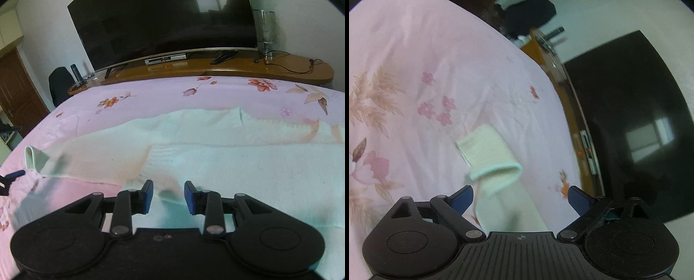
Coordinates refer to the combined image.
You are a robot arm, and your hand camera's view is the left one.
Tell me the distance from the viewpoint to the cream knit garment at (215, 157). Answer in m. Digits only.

0.195

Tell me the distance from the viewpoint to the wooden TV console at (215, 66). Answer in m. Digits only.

0.641

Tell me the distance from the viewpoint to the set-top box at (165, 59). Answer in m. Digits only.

0.852

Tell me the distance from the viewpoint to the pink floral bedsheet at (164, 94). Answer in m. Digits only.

0.361

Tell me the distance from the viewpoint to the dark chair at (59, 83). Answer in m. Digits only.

1.663

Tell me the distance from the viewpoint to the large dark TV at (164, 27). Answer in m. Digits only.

0.695

